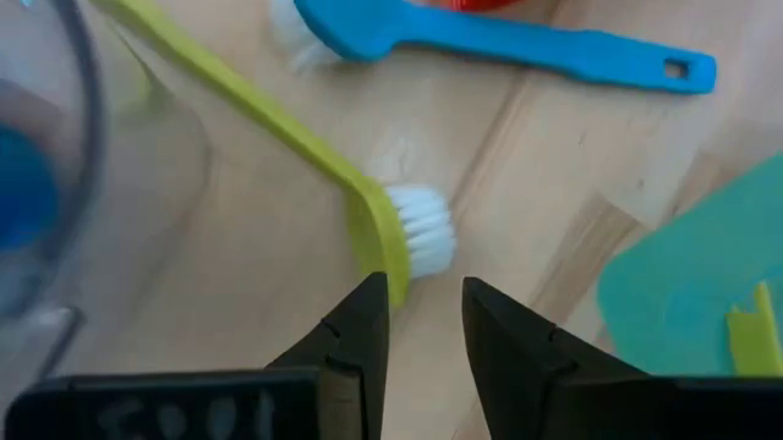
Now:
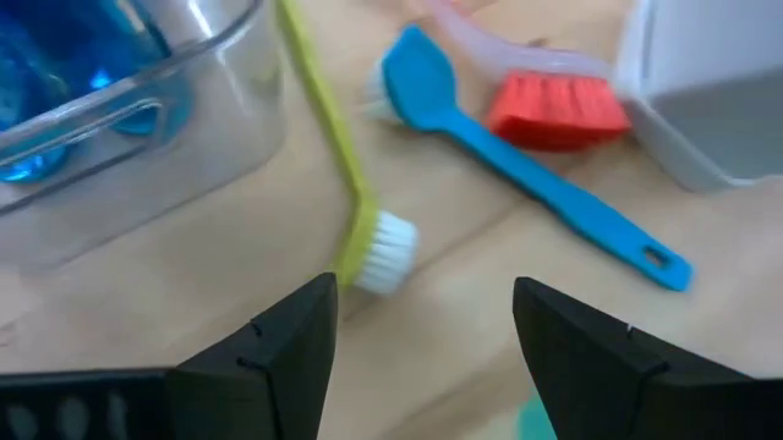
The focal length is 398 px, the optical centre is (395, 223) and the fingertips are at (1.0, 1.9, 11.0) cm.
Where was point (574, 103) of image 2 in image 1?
out of view
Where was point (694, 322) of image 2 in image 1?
[722, 122]
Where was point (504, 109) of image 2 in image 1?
out of view
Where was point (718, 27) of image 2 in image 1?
out of view
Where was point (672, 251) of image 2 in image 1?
[692, 52]
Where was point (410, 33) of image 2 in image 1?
out of view
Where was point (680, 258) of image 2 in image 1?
[703, 55]
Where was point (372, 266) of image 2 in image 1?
[418, 252]
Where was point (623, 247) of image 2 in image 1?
[641, 76]
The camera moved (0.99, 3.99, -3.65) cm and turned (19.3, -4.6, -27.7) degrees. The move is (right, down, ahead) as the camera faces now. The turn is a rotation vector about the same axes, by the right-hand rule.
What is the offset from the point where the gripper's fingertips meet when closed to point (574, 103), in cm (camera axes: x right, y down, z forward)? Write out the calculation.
Match in image 1: out of view, so can't triangulate
Estimated depth ≈ 19.0 cm
Right of the camera = (x - centre x) × depth / focal length = (574 - 395) × 19.0 / 398 = 8.5 cm
Down from the camera = (y - centre y) × depth / focal length = (103 - 223) × 19.0 / 398 = -5.7 cm
Offset = (right, down, depth) - fingertips = (8.5, -5.7, 19.0) - (1.0, 1.9, 11.0) = (7.5, -7.6, 8.0) cm
If I closed now, would that point be between the fingertips? no
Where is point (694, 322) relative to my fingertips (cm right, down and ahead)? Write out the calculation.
Match in image 1: (722, 122)
Lens distortion: small
With the camera's turn undone = (722, 122) rotated by (-19.3, 4.6, 27.7) degrees = (771, 441)
Shift in y = 441 - 322 = 119 px
Pixels from centre = 441 - 223 = 218 px
Depth = (focal length × move down - pixels from centre × move ahead) / shift = (398 × 3.99 - 218 × (-3.65)) / 119 = (1588.02 - (-795.7)) / 119 = 2383.72 / 119 = 20.0 cm
Right of the camera ≈ 15.2 cm
Down from the camera ≈ 5.0 cm
Offset = (right, down, depth) - fingertips = (15.2, 5.0, 20.0) - (1.0, 1.9, 11.0) = (14.2, 3.1, 9.0) cm
If I closed now, would that point be between the fingertips? no
